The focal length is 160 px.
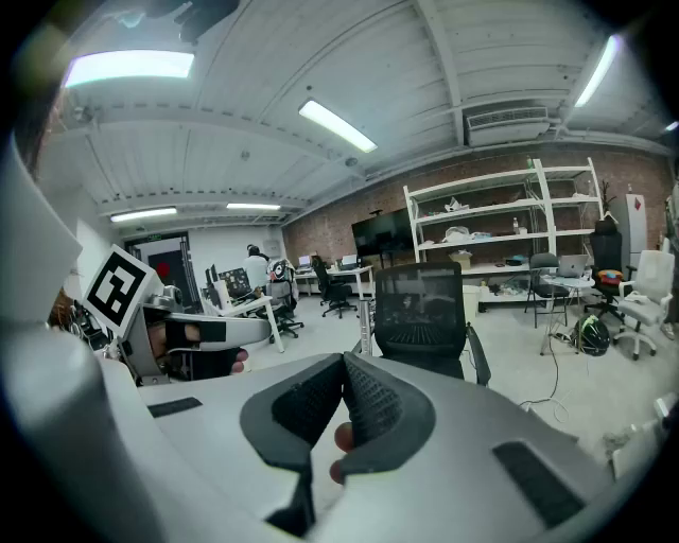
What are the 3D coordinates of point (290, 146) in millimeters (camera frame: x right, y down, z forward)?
(-775, -1827, 1877)

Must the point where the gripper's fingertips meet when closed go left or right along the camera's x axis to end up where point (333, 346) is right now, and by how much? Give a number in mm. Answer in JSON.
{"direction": "left", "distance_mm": 137}

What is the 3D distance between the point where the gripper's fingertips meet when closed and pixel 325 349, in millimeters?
2137

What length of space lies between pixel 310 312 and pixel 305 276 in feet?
3.868

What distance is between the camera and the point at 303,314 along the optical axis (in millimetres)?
3501

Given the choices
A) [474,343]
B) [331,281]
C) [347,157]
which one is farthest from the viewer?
[331,281]

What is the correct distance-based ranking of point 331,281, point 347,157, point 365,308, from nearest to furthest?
point 365,308 < point 347,157 < point 331,281

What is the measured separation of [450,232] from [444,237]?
546 mm

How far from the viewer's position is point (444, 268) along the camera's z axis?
2.610ft

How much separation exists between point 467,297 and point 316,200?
441.0 centimetres

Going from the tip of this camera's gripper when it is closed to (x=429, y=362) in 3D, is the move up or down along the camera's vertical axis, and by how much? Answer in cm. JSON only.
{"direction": "down", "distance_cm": 43.7}

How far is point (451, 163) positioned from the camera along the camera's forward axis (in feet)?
7.673

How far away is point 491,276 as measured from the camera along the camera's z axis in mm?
2266

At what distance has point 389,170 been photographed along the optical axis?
3042 millimetres

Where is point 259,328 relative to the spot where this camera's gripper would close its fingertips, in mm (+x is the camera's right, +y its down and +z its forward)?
(-82, 4, 46)

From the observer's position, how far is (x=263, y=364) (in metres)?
1.778

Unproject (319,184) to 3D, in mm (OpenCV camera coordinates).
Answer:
(-623, -2308, 3750)

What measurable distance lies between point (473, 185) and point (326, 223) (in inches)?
141.54

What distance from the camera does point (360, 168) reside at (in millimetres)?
3159

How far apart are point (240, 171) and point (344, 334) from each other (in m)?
3.417

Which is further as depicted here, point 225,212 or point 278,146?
point 225,212

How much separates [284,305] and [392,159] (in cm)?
363.9

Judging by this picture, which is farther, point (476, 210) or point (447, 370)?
point (476, 210)

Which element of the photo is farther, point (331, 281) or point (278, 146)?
point (331, 281)

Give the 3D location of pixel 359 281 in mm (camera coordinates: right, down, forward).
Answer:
(305, 148, 3284)

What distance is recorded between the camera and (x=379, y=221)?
10.003 ft

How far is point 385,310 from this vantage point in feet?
3.019
